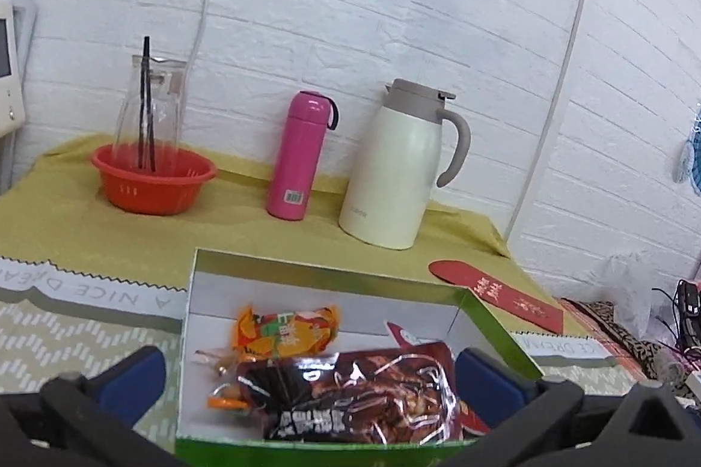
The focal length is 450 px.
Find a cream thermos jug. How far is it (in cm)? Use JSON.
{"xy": [396, 163], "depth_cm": 67.0}
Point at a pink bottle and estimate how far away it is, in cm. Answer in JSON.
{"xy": [312, 112], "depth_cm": 65.9}
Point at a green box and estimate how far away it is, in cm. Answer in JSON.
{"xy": [219, 443], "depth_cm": 19.9}
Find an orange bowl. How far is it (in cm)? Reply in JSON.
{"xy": [132, 191], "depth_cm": 55.5}
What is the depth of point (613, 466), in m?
0.054
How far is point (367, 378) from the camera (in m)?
0.299
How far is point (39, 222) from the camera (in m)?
0.475
